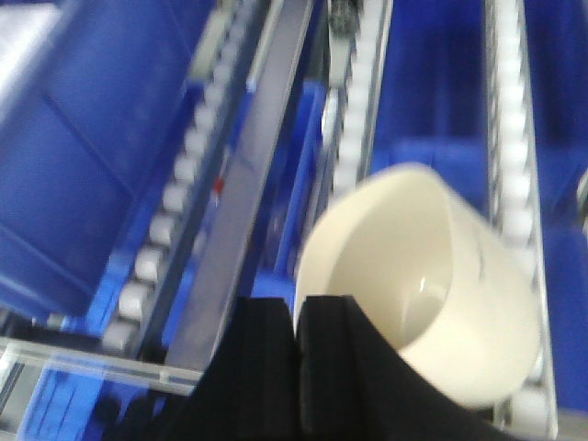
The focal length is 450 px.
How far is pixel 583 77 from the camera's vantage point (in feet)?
2.36

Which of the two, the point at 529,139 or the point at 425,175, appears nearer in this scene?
the point at 425,175

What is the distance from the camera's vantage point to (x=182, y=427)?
0.07 meters

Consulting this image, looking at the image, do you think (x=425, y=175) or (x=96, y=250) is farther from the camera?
(x=96, y=250)

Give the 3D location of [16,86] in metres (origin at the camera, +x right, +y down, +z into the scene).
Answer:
(-0.182, -0.078, 0.299)

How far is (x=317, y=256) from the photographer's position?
32.8cm

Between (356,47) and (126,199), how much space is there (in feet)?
0.94

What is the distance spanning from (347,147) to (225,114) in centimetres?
14.5

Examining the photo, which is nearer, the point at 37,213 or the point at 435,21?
the point at 37,213

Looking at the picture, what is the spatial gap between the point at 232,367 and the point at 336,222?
258mm

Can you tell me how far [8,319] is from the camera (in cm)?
37.4

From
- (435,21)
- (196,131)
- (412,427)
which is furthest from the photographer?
(435,21)

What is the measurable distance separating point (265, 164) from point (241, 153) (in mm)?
27

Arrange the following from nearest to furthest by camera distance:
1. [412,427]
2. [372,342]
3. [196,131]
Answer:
[412,427] → [372,342] → [196,131]

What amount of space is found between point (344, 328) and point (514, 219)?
0.33 metres

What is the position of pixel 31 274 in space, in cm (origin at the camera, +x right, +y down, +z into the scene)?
(-19.0, 5.0, 33.1)

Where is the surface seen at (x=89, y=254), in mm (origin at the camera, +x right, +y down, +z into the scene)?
(-172, 41, 386)

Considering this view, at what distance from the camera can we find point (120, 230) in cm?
42.4

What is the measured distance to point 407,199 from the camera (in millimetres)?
321

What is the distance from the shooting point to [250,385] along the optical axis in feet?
0.25

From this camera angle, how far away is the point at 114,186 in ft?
1.34

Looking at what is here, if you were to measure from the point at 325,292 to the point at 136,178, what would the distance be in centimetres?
22.4

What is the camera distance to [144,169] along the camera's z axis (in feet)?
1.48
